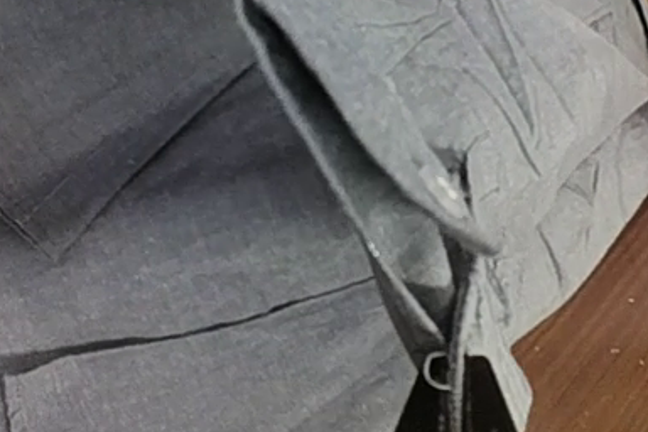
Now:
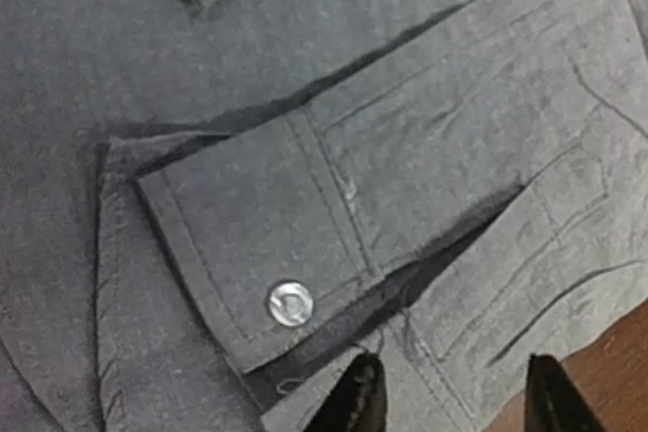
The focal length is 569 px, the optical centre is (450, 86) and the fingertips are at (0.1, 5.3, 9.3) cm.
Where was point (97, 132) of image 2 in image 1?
out of view
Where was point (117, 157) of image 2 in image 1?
[13, 388]
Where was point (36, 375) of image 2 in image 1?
out of view
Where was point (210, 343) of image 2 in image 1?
out of view
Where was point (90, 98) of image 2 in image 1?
out of view
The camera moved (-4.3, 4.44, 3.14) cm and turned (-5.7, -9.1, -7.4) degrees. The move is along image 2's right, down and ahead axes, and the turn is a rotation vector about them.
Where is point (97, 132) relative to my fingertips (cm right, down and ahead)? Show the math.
In image 1: out of view, so can't triangulate
Depth by eye ≈ 11.7 cm
Right of the camera ≈ -8.4 cm
Down from the camera ≈ 1.1 cm
Offset = (right, down, depth) - fingertips = (-8.4, 1.1, 11.7) - (0.1, 5.3, 9.3) = (-8.5, -4.2, 2.4) cm
Would the fingertips close on that exact spot? no
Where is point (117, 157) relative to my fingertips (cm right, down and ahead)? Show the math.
In image 1: (13, 388)
Lens distortion: too large to triangulate
Depth by eye ≈ 11.9 cm
Right of the camera ≈ -7.9 cm
Down from the camera ≈ 1.7 cm
Offset = (right, down, depth) - fingertips = (-7.9, 1.7, 11.9) - (0.1, 5.3, 9.3) = (-8.0, -3.6, 2.6) cm
Would the fingertips close on that exact spot? no
